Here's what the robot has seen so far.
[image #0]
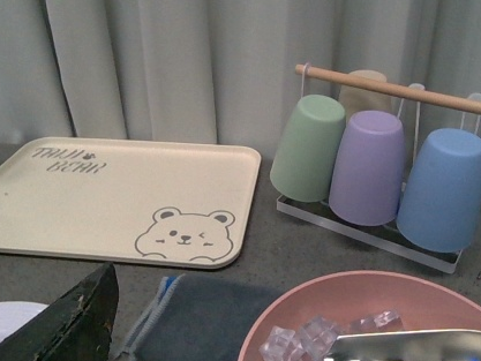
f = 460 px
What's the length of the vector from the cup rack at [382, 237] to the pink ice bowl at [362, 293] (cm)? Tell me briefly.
roughly 18 cm

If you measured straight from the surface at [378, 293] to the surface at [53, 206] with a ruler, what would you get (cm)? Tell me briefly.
Straight line: 44 cm.

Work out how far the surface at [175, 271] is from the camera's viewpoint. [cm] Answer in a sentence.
I'd say 51 cm.

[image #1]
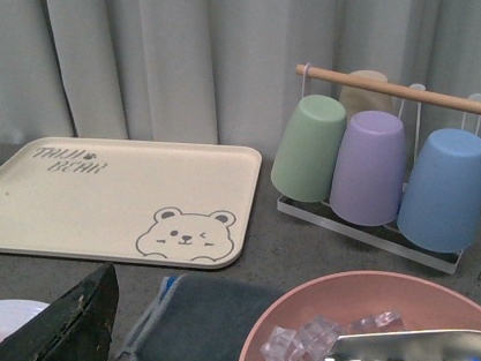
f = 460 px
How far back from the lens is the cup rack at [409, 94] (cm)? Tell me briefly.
49 cm, roughly.

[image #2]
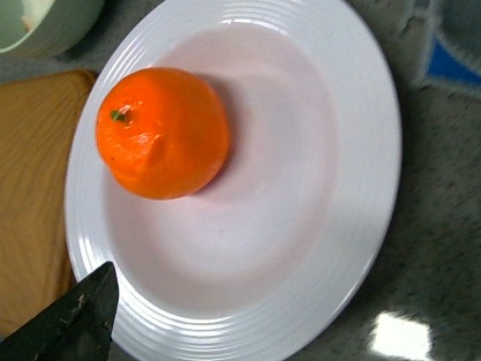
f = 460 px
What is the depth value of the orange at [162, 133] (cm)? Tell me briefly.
Looks like 23 cm.

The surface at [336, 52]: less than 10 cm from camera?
no

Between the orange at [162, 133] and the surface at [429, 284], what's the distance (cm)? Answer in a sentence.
I'd say 14 cm.

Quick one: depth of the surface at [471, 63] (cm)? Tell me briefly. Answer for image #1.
61 cm, roughly.

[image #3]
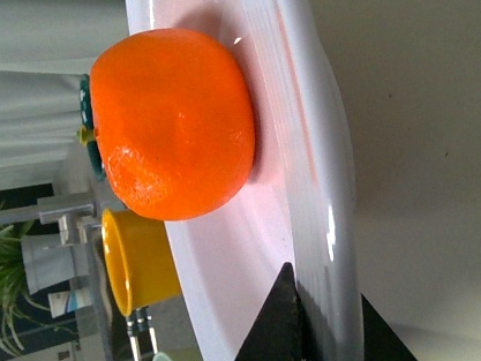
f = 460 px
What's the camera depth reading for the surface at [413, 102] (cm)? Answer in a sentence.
The depth is 13 cm.

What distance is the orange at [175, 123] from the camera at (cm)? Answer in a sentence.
It's roughly 14 cm from the lens.

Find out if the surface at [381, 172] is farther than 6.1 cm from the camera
yes

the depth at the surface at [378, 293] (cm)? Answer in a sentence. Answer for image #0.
That's 36 cm.

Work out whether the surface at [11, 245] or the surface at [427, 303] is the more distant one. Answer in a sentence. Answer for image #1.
The surface at [11, 245] is farther.

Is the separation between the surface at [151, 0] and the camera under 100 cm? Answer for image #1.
yes

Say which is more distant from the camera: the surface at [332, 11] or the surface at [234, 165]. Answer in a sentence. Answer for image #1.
That's the surface at [234, 165].

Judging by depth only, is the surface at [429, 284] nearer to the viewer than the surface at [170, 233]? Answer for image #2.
yes

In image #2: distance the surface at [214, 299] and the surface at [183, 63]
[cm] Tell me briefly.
About 14 cm apart.

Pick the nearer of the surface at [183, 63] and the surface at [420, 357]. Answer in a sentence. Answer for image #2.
The surface at [420, 357] is closest.

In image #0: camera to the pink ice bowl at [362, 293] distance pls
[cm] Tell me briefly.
Looks like 36 cm.

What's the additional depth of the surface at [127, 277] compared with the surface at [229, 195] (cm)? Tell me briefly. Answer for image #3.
14 cm farther.

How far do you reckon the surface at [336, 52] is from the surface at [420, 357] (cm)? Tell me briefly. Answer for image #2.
Just about 14 cm.

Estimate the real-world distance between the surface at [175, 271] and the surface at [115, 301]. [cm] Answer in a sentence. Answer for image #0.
That's roughly 42 cm.

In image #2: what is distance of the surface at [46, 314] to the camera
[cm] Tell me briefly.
Roughly 8 cm from the viewpoint.

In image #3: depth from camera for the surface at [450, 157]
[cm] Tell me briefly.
Looks like 13 cm.

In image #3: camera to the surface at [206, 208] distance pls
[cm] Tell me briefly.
Close to 16 cm.

